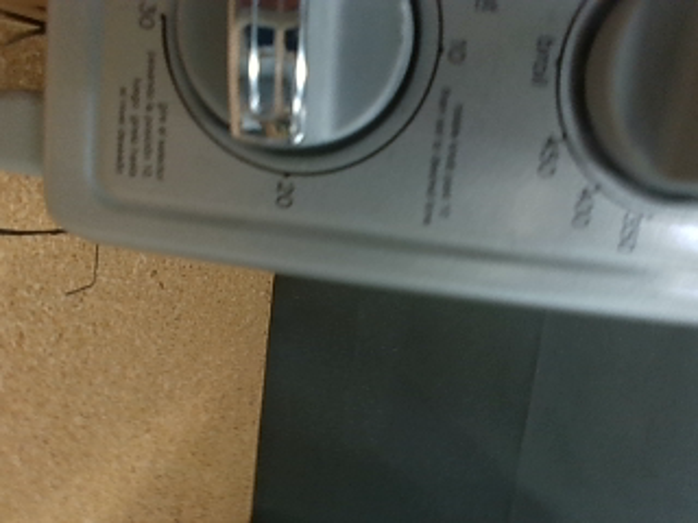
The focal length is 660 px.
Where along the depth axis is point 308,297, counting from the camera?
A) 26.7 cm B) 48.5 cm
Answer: B) 48.5 cm
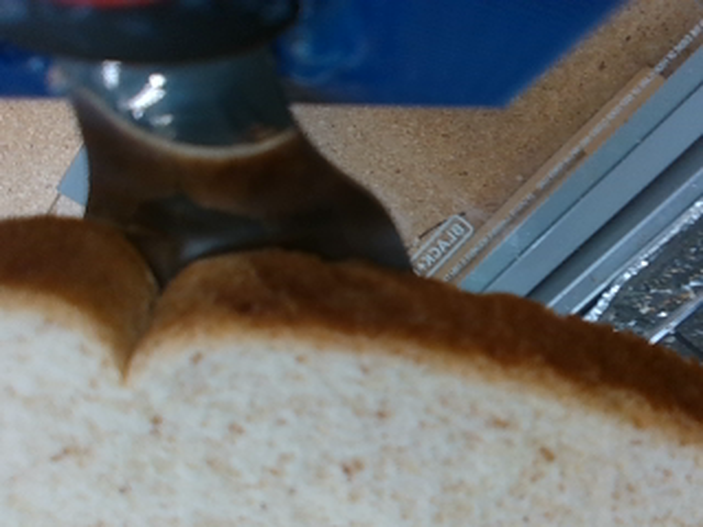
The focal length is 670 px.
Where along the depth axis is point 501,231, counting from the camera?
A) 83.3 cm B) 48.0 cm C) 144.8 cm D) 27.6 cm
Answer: D) 27.6 cm
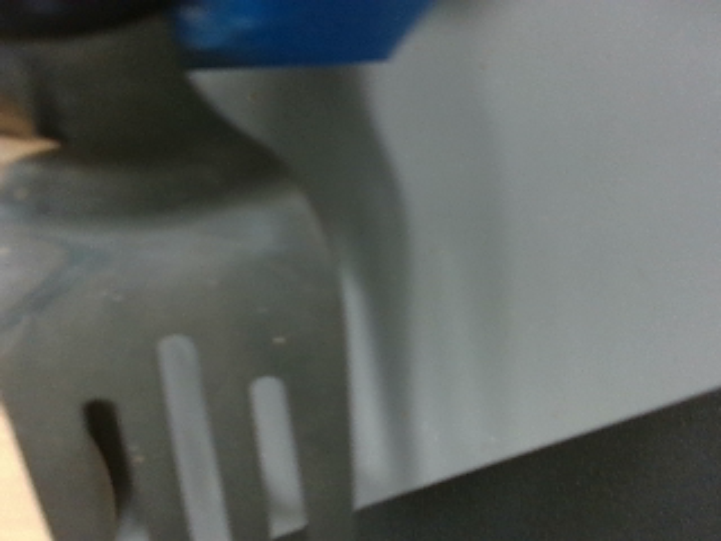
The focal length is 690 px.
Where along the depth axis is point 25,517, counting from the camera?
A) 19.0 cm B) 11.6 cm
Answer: B) 11.6 cm
